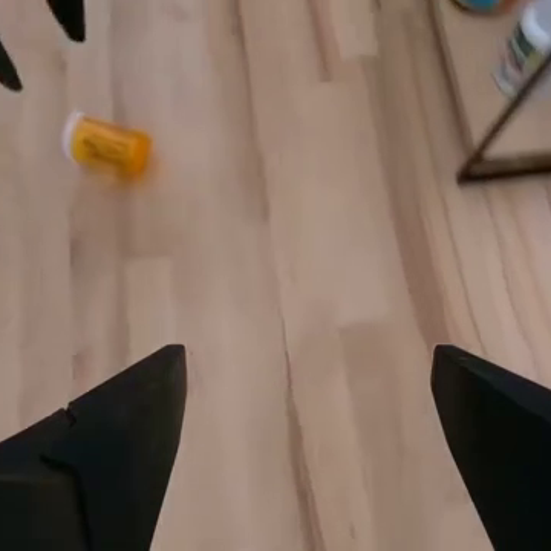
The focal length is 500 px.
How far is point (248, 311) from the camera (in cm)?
43.6
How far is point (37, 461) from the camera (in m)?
0.06
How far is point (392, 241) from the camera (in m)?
0.45
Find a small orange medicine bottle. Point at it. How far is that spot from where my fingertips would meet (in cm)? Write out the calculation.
Where the fingertips would meet: pixel (316, 364), depth ~ 10.9 cm
Small orange medicine bottle: pixel (100, 144), depth ~ 44.2 cm
Ahead = object depth - fingertip depth = 44.2 - 10.9 = 33.3 cm
Right of the fingertips ~ -16.0 cm
Down from the fingertips ~ -13.9 cm
Total distance = sqrt(ahead**2 + right**2 + down**2) = sqrt(33.3**2 + (-16.0)**2 + (-13.9)**2) = 39.5 cm
